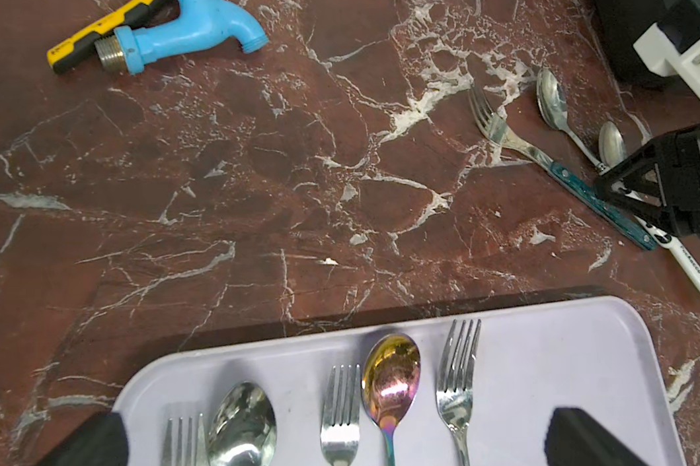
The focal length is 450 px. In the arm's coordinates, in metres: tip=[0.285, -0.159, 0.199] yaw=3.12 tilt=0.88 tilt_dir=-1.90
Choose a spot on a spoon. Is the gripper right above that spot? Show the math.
Spoon: pixel (242, 432)
Spot straight below the gripper: (228, 380)
Offset right in the picture ~ 0.006 m
Offset up in the picture ~ -0.022 m
Picture right, in the arm's axes = (cos(yaw), sin(yaw)) = (cos(3.12), sin(3.12)) = (-1.000, 0.022)
Picture up, in the arm's axes = (-sin(yaw), cos(yaw)) = (-0.022, -1.000)
Move = offset right * picture right + offset up * picture up = 0.006 * (-1.000, 0.022) + (-0.022) * (-0.022, -1.000) = (-0.006, 0.022) m
Target = tip + move = (0.285, -0.159) + (-0.006, 0.022) = (0.279, -0.137) m
Distance to move = sqrt((-0.006)**2 + 0.022**2) = 0.023 m
Lined up (within 0.02 m)? 0.023 >= 0.02, so no
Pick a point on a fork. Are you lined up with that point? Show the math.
Fork: pixel (493, 127)
Spot straight below the gripper: (228, 380)
Offset right in the picture ~ 0.204 m
Offset up in the picture ~ 0.181 m
Picture right, in the arm's axes = (cos(yaw), sin(yaw)) = (cos(3.12), sin(3.12)) = (-1.000, 0.022)
Picture up, in the arm's axes = (-sin(yaw), cos(yaw)) = (-0.022, -1.000)
Move = offset right * picture right + offset up * picture up = 0.204 * (-1.000, 0.022) + 0.181 * (-0.022, -1.000) = (-0.208, -0.177) m
Target = tip + move = (0.285, -0.159) + (-0.208, -0.177) = (0.077, -0.336) m
Distance to move = sqrt((-0.208)**2 + (-0.177)**2) = 0.273 m
Lined up (within 0.02 m)? 0.273 >= 0.02, so no
